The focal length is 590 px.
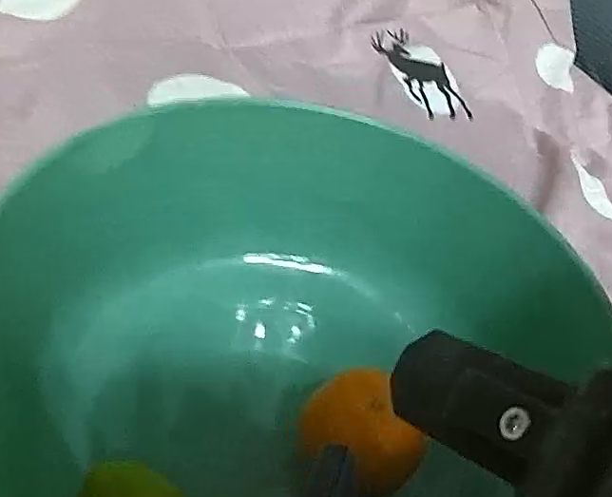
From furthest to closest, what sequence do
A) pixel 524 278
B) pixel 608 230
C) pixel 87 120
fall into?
pixel 608 230 > pixel 87 120 > pixel 524 278

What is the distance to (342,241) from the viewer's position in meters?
0.251

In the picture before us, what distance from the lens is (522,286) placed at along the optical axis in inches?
8.35

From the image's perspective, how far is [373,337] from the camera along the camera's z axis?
24.1cm

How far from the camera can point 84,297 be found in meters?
0.207

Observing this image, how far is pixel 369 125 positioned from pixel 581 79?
0.424 m

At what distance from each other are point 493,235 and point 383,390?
80 millimetres

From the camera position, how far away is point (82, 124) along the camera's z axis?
319mm

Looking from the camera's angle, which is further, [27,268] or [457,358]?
[27,268]

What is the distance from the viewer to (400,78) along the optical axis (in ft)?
1.454

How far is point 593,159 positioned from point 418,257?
0.353 meters

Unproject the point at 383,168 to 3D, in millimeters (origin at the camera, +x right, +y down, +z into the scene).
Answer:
(31, -33, 235)

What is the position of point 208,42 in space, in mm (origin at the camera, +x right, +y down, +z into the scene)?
(-79, -156, 423)

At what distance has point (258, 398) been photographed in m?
0.213

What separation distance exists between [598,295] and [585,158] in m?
0.370

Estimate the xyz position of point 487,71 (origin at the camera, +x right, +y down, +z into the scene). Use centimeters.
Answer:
(15.4, -16.1, 48.6)

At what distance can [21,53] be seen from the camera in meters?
0.352

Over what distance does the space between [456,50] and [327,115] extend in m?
0.308

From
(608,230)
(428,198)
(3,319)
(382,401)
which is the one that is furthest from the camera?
(608,230)

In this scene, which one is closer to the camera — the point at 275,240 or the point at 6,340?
the point at 6,340

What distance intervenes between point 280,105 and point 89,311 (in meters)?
0.105

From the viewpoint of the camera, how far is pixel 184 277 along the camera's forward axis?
0.770 feet

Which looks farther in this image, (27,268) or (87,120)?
(87,120)
